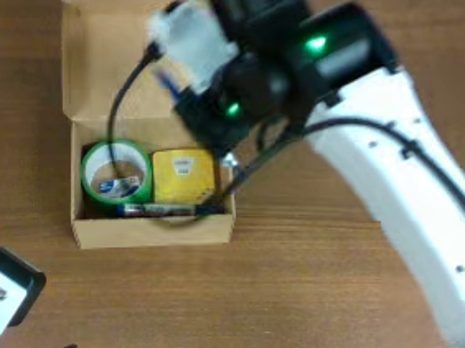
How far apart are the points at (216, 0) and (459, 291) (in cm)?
27.8
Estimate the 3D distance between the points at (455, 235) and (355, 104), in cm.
10.3
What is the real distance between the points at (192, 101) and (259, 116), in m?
0.068
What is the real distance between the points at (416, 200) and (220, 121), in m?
0.239
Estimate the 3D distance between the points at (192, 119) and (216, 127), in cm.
2.5
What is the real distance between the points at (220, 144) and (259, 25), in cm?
14.2
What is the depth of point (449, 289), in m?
0.464
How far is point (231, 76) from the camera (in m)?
0.621
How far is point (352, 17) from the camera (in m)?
0.509
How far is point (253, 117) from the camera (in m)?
0.630
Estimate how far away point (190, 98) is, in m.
0.659
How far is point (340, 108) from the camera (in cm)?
48.6
